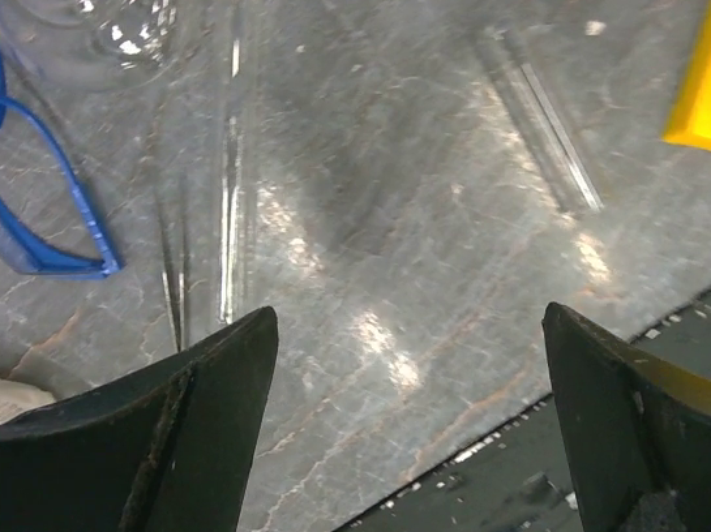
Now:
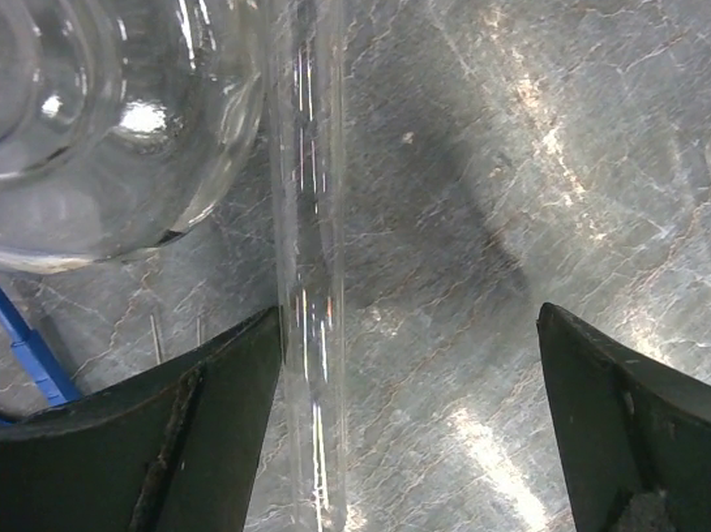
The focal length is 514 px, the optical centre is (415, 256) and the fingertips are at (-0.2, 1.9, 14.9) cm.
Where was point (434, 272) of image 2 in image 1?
[328, 136]
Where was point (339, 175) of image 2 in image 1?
[261, 75]
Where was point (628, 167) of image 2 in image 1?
[439, 60]
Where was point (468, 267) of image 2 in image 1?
[349, 133]
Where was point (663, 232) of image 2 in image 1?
[472, 103]
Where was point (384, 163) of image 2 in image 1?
[288, 65]
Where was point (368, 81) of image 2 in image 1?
[273, 16]
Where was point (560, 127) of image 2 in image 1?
[392, 36]
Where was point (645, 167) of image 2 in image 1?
[450, 59]
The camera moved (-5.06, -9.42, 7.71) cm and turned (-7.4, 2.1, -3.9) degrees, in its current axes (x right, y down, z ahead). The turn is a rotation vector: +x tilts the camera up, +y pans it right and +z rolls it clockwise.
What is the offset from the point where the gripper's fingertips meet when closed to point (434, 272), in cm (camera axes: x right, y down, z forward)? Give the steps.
Match in image 1: (328, 136)
Lens distortion: small
With the camera's turn undone = (328, 136) rotated by (7.4, -2.1, 3.9) degrees = (316, 56)
Disparity in y = 56 - 272 = -216 px
Pixels from centre = 56 - 256 = -200 px
Depth = (focal length * move down - pixels from centre * move ahead) / disparity = (514 * (-9.42) - (-200) * 7.71) / (-216) = (-4841.88 - (-1542)) / (-216) = -3299.88 / (-216) = 15.3 cm
Right of the camera = (x - centre x) * depth / focal length = (434 - 415) * 15.3 / 514 = 0.6 cm
Down from the camera = (y - centre y) * depth / focal length = (272 - 256) * 15.3 / 514 = 0.5 cm
Offset = (right, down, depth) - fingertips = (0.6, 0.5, 15.3) - (-0.2, 1.9, 14.9) = (0.8, -1.4, 0.4) cm
If I closed now, would that point be between the fingertips? maybe
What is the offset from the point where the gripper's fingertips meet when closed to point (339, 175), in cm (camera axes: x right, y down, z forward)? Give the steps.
Match in image 1: (261, 75)
Lens distortion: small
With the camera's turn undone = (261, 75) rotated by (7.4, -2.1, 3.9) degrees = (247, -18)
Disparity in y = -18 - 175 = -193 px
Pixels from centre = -18 - 256 = -274 px
Depth = (focal length * move down - pixels from centre * move ahead) / disparity = (514 * (-9.42) - (-274) * 7.71) / (-193) = (-4841.88 - (-2112.54)) / (-193) = -2729.34 / (-193) = 14.1 cm
Right of the camera = (x - centre x) * depth / focal length = (339 - 415) * 14.1 / 514 = -2.1 cm
Down from the camera = (y - centre y) * depth / focal length = (175 - 256) * 14.1 / 514 = -2.2 cm
Offset = (right, down, depth) - fingertips = (-2.1, -2.2, 14.1) - (-0.2, 1.9, 14.9) = (-1.9, -4.1, -0.8) cm
If I closed now, would that point be between the fingertips? no
